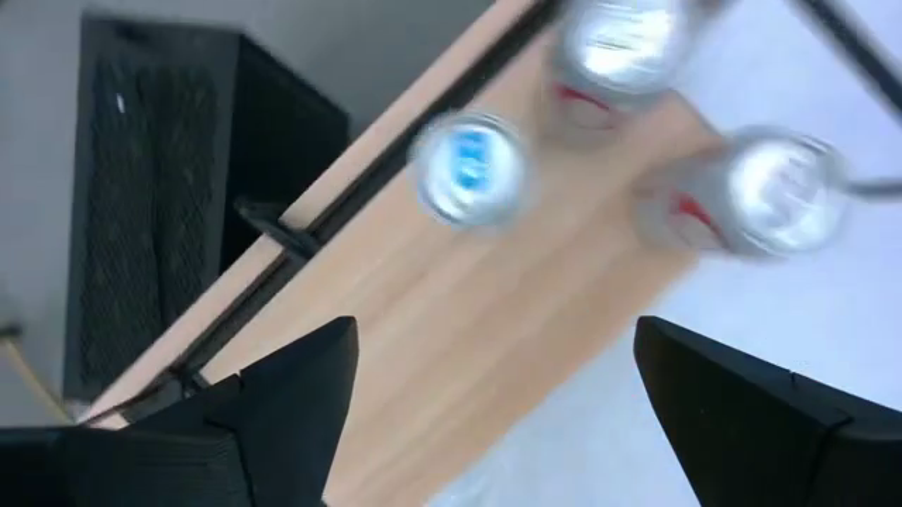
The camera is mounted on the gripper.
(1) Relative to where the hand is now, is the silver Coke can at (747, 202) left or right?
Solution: Right, no doubt.
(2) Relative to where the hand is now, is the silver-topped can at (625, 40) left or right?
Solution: Right, no doubt.
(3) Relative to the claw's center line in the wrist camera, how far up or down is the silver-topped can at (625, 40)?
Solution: 3.1 inches up in the tool frame.
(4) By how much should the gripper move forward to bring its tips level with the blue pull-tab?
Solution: Close to 4.2 inches.
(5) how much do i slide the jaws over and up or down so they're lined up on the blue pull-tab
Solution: Roughly 0.1 inches left and 1.4 inches up.
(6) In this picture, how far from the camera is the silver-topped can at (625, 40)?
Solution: Close to 7.8 inches.
